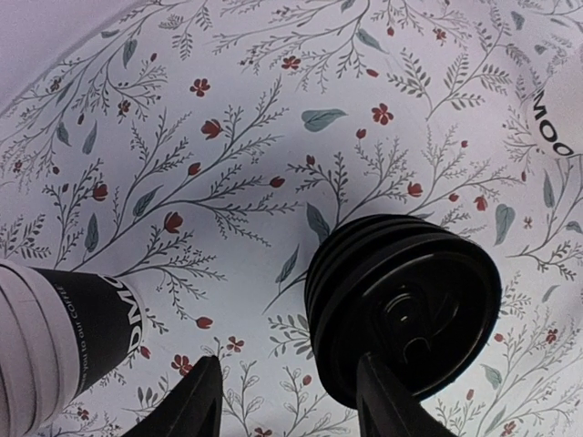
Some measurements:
the spot at pixel (173, 218) farther than the spot at pixel (462, 289) by:
3 inches.
straight-line distance the spot at pixel (446, 236) to the spot at pixel (496, 151):
6 inches.
the spot at pixel (446, 236) range from camera:
4 inches.
the spot at pixel (500, 418) z-depth:
7 inches.
